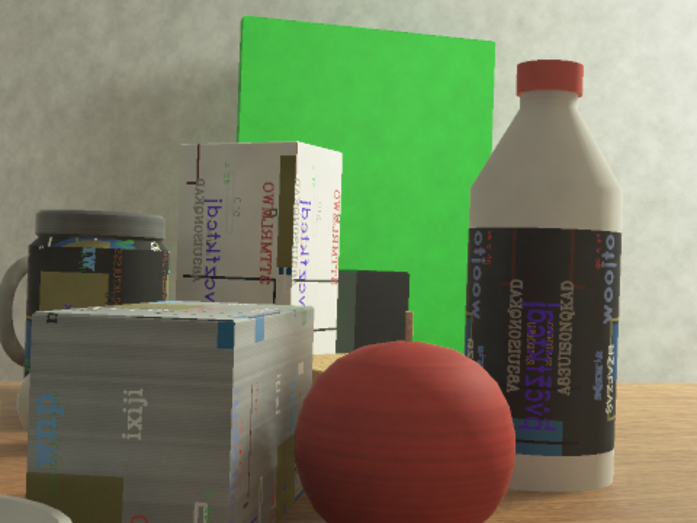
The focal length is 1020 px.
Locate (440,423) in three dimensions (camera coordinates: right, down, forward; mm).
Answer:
(27, 48, 303)

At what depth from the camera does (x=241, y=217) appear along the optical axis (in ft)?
2.248

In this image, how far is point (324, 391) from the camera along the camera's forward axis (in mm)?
321

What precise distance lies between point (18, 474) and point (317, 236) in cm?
30.5

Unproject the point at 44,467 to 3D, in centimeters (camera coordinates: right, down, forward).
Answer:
(-8.9, 6.0, 30.3)

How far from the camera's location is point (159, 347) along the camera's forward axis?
0.978 ft

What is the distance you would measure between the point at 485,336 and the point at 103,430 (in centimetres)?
19.0

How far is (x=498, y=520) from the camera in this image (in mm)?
372

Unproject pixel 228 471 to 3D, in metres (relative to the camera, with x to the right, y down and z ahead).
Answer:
(-0.034, 0.060, 0.295)

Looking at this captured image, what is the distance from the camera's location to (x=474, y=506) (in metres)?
0.310

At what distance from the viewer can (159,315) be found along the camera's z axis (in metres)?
0.304

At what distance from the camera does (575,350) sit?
425mm

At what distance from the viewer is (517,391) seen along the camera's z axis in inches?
16.82

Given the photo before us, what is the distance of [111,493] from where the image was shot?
0.983ft

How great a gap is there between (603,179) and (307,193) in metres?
0.282

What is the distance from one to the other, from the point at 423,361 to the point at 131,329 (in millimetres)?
89

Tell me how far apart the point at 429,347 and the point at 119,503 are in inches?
4.15
